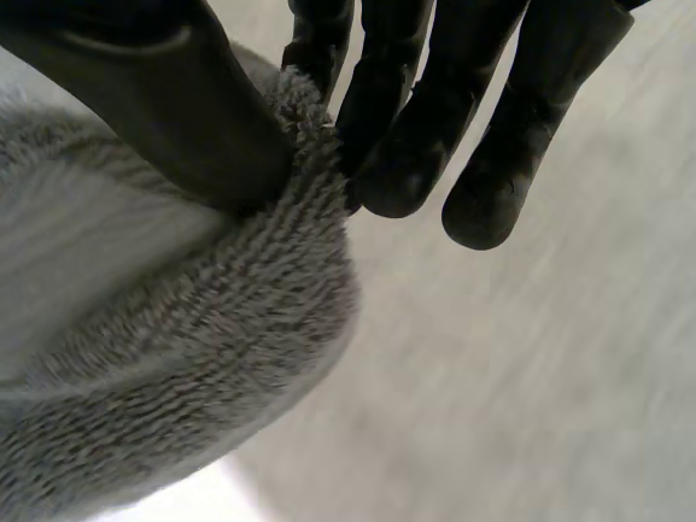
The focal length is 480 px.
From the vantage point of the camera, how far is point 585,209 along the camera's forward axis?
0.52 meters

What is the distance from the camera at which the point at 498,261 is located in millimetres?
527

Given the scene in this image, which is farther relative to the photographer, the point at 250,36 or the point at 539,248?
the point at 250,36

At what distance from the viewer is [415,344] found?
533 mm

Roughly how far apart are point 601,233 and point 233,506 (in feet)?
1.65

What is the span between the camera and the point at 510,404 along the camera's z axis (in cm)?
50.7

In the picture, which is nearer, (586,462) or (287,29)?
(586,462)

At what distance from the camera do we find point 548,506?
48.9 centimetres

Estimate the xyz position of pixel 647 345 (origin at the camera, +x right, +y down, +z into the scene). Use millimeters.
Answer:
(302, 85, 489)

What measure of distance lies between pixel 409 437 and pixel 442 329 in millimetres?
122

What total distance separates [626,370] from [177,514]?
46.9cm

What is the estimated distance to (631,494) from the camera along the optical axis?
0.48 metres

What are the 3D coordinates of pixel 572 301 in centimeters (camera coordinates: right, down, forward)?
(23.6, 4.3, 50.7)

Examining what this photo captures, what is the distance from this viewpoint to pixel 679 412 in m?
0.48

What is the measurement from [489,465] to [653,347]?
20.5cm

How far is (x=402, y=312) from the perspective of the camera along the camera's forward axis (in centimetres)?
54.0

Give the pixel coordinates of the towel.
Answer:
(132, 330)
